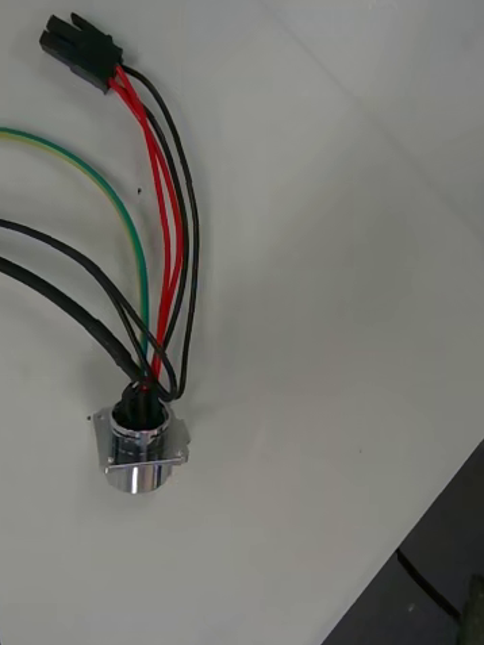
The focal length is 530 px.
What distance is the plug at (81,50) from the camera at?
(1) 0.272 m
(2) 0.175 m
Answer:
2
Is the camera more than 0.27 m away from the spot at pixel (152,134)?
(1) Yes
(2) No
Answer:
2
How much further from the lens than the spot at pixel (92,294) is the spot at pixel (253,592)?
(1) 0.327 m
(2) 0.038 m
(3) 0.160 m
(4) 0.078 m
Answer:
2
